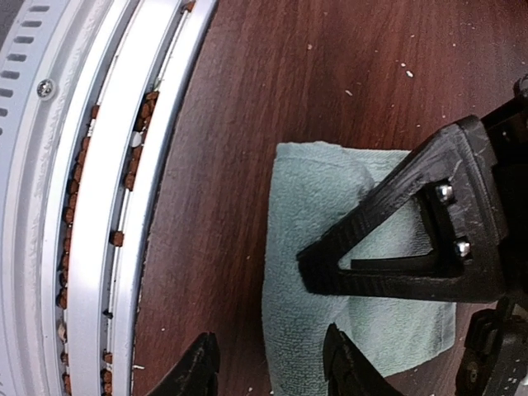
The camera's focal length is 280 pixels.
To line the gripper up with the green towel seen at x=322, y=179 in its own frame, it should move 0.020 m to the right and 0.048 m up.
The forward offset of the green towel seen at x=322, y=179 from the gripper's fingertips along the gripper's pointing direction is 0.043 m.
